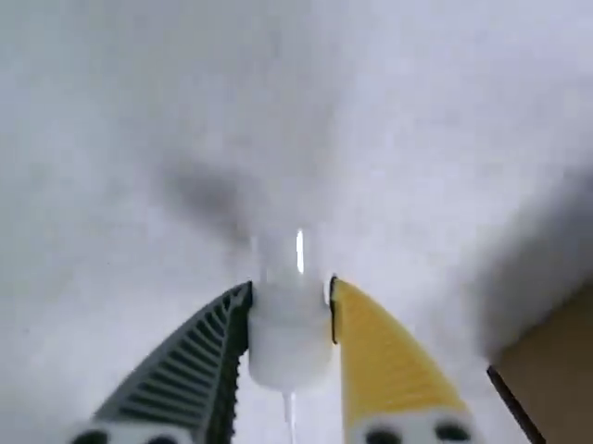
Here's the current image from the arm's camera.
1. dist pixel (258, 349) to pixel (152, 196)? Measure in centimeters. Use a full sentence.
A string stretched from pixel (258, 349) to pixel (152, 196) would measure 6 centimetres.
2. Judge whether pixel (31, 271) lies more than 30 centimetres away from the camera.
No
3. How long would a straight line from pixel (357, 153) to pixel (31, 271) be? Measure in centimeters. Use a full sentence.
Pixel (357, 153) and pixel (31, 271) are 11 centimetres apart.
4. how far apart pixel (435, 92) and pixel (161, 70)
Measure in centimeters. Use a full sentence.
Between pixel (435, 92) and pixel (161, 70), the distance is 8 centimetres.
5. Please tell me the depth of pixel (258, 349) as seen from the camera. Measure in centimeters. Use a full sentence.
The camera sees pixel (258, 349) at a depth of 12 centimetres.
